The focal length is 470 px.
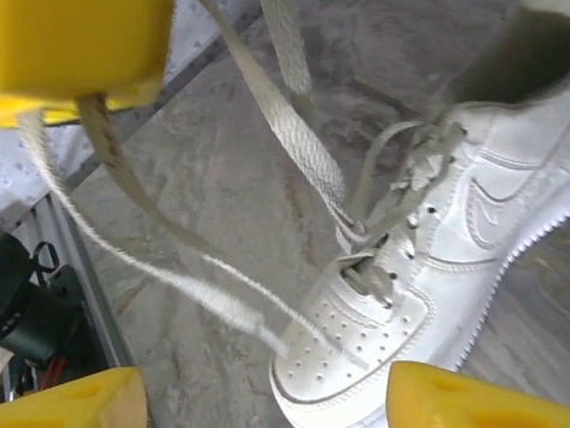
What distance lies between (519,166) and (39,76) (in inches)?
8.84

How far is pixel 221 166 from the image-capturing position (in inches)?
20.13

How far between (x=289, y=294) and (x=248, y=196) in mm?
129

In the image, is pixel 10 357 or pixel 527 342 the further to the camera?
pixel 10 357

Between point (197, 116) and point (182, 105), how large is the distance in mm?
56

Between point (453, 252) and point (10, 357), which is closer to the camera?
point (453, 252)

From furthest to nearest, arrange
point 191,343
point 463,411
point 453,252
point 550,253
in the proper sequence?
1. point 191,343
2. point 550,253
3. point 453,252
4. point 463,411

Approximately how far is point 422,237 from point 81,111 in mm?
196

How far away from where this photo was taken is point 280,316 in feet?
1.16

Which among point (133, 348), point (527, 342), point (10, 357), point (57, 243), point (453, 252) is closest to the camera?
point (453, 252)

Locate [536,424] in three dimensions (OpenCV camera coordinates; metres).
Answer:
(0.037, 0.031, 0.071)

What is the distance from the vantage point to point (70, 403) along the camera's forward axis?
0.242 feet

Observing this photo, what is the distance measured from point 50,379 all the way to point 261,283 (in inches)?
8.89

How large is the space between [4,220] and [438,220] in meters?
0.67

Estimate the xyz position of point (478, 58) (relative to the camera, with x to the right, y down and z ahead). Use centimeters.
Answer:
(11.5, -9.2, 28.3)

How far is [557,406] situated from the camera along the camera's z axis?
2.90 inches

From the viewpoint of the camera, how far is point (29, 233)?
25.60 inches

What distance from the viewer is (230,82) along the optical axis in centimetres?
61.7

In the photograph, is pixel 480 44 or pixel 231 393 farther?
pixel 480 44

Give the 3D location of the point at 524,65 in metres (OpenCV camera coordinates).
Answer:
(0.143, -0.088, 0.286)

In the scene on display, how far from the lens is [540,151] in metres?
0.23

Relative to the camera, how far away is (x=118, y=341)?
42.4cm

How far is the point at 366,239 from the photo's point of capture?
0.26 m
